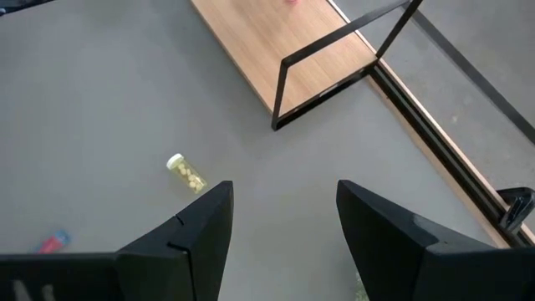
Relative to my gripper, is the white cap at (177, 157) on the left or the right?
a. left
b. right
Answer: a.
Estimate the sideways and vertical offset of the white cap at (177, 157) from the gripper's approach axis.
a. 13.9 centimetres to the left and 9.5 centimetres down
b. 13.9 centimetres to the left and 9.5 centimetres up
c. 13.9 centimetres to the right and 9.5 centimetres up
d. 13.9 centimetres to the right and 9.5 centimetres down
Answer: a.
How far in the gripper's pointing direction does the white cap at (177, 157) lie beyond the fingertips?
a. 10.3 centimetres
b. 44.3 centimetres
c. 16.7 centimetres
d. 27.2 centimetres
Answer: d.
